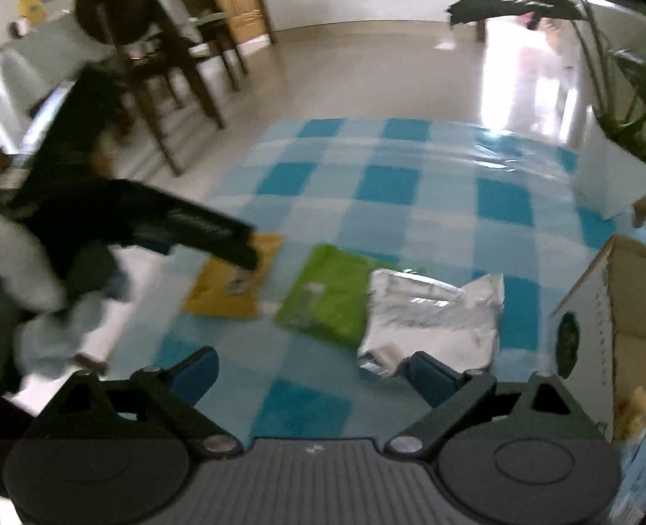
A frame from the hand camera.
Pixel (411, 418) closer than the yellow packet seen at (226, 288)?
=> Yes
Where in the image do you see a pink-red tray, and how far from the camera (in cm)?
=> No pink-red tray visible
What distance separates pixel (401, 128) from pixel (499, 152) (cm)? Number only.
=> 12.3
